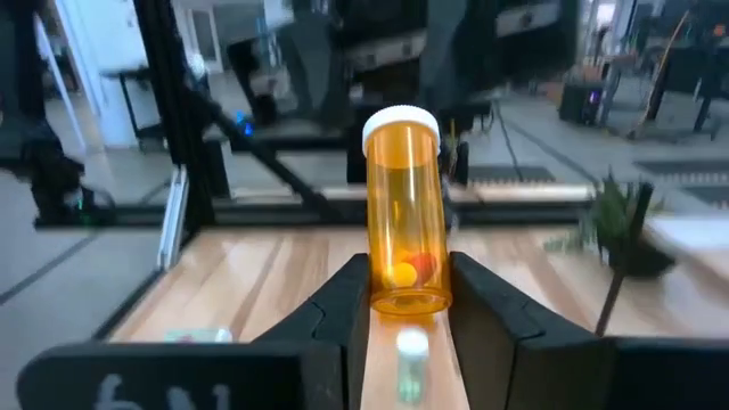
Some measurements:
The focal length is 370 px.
Given the point at <154, 49> and the orange bottle at <401, 211>, the farther one from the lens is the point at <154, 49>.
The straight-line distance between the point at <185, 289> and the orange bottle at <401, 211> is 18.2 inches.
The image puts the point at <344, 281> at a depth of 3.3 inches.
The depth at the point at <185, 289> is 18.9 inches.
